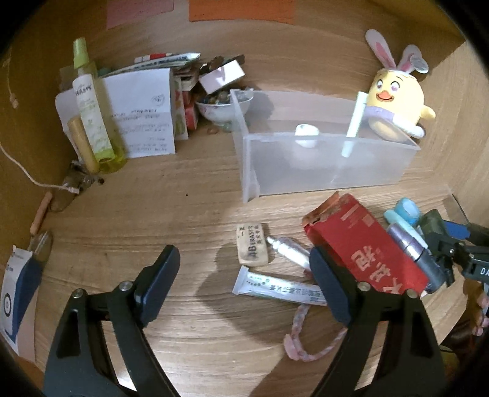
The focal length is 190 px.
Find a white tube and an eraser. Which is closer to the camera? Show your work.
White tube: pixel (281, 288), depth ≈ 12.3 cm
Eraser: pixel (251, 244), depth ≈ 15.3 cm
Depths: 12.3 < 15.3
Closer: white tube
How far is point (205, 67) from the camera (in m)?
0.287
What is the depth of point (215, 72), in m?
0.258
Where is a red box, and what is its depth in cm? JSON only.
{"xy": [366, 244], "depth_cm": 13.1}
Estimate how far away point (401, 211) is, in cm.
17.2
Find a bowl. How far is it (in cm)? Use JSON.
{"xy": [223, 106], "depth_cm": 27.3}
